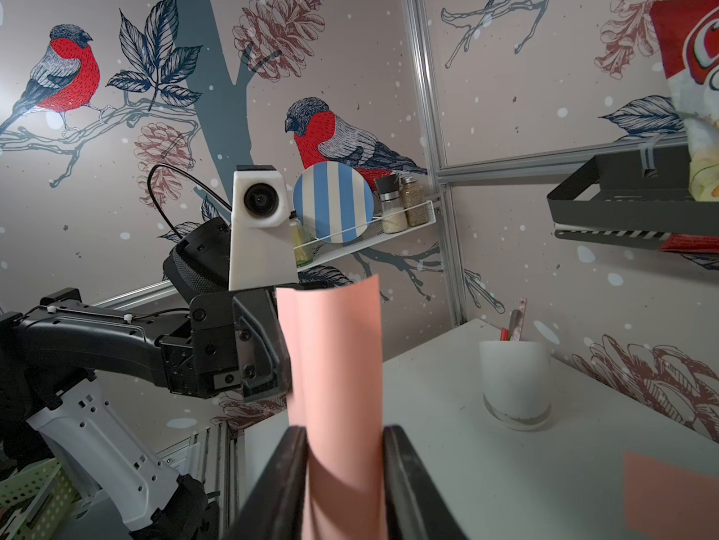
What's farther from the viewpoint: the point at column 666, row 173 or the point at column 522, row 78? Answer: The point at column 522, row 78, it's more distant.
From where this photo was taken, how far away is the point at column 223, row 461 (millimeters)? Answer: Around 650 millimetres.
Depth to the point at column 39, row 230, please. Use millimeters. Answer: About 548 millimetres.
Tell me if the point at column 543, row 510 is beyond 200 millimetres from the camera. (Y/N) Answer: Y
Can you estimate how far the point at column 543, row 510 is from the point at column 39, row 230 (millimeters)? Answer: Just about 971 millimetres.
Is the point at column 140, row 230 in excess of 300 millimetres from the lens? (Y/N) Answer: Y
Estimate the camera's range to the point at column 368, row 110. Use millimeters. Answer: Somewhere near 766 millimetres.
